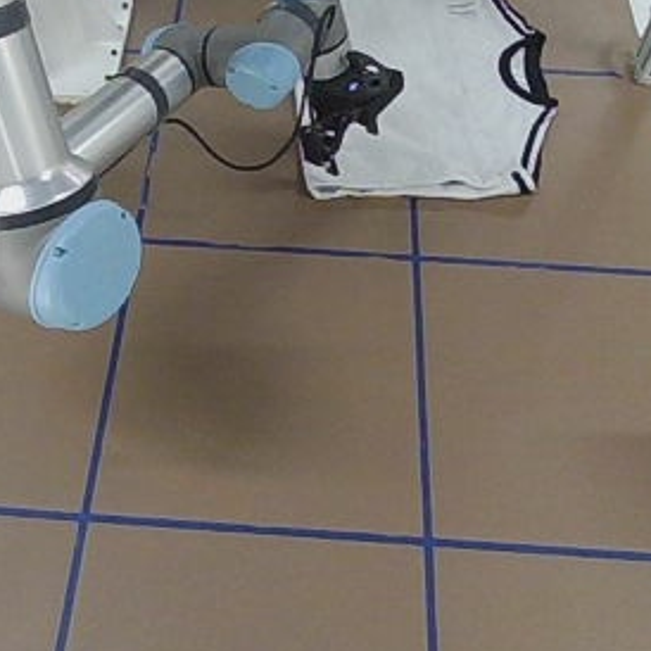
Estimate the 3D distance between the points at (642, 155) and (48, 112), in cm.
98.9
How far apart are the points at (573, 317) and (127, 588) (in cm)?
67.5
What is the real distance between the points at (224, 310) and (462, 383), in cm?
32.5
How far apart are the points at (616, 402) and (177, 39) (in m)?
0.71
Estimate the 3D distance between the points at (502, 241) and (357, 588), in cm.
54.1
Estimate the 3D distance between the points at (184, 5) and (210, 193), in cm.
43.6
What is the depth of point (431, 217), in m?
1.28
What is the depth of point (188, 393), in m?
1.12
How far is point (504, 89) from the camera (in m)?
1.43
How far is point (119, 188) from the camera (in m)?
1.31
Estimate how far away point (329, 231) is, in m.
1.26
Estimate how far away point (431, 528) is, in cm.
101.2
